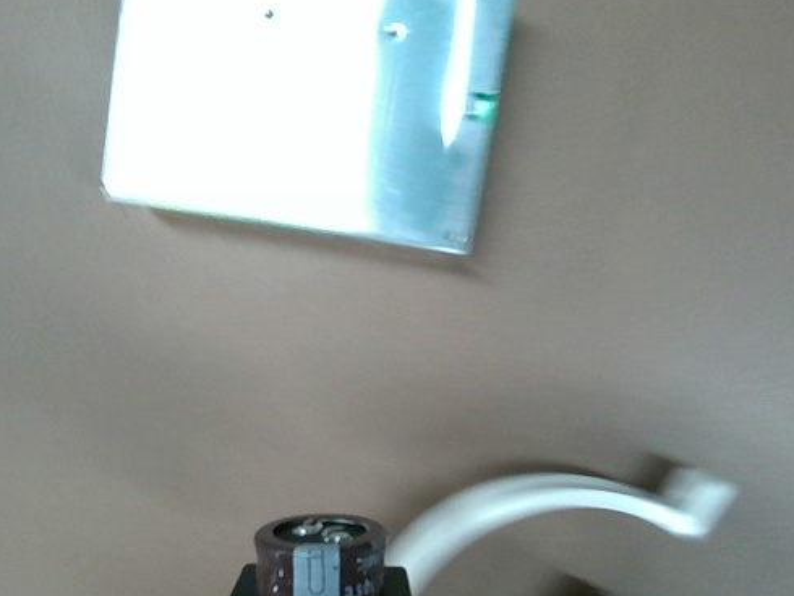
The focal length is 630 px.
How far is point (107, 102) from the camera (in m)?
0.254
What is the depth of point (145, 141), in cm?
21.8
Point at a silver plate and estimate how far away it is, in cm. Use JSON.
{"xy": [311, 112], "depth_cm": 21.3}
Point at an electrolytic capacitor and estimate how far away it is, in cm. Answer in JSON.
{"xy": [321, 582], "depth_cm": 12.6}
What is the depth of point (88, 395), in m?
0.274
